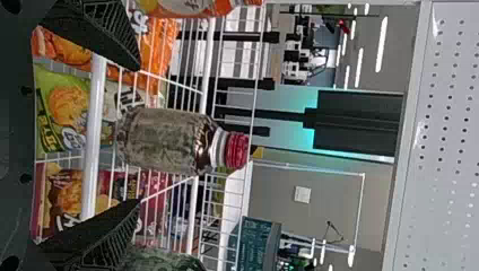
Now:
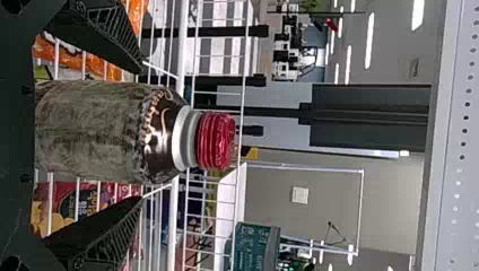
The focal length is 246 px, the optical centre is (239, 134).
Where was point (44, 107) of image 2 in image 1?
[136, 126]
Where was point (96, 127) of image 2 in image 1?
[168, 140]
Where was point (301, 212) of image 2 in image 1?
[302, 211]
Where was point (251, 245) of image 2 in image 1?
[253, 238]
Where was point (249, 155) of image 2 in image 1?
[255, 153]
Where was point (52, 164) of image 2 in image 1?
[137, 160]
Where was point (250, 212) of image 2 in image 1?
[253, 208]
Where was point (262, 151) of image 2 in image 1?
[268, 151]
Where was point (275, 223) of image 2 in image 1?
[276, 219]
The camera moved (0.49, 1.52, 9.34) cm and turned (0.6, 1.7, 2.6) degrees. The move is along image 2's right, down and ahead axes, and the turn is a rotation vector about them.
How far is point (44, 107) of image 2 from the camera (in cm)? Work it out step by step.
In image 1: (136, 126)
Lens distortion: small
Without the rotation = (136, 126) rotated by (-0.6, -1.7, -2.6) degrees = (127, 133)
Parallax in x = 127 - 44 = 83 px
Pixels from centre = 127 - 239 = -112 px
Depth = (focal length * move right - pixels from centre * move ahead) / parallax = (246 * 0.49 - (-112) * 9.34) / 83 = (120.54 - (-1046.08)) / 83 = 1166.62 / 83 = 14.1 cm
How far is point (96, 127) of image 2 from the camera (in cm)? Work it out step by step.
In image 1: (168, 140)
Lens distortion: small
Without the rotation = (168, 140) rotated by (-0.6, -1.7, -2.6) degrees = (160, 146)
Parallax in x = 160 - 96 = 64 px
Pixels from centre = 160 - 239 = -79 px
Depth = (focal length * move right - pixels from centre * move ahead) / parallax = (246 * 0.49 - (-79) * 9.34) / 64 = (120.54 - (-737.86)) / 64 = 858.4 / 64 = 13.4 cm
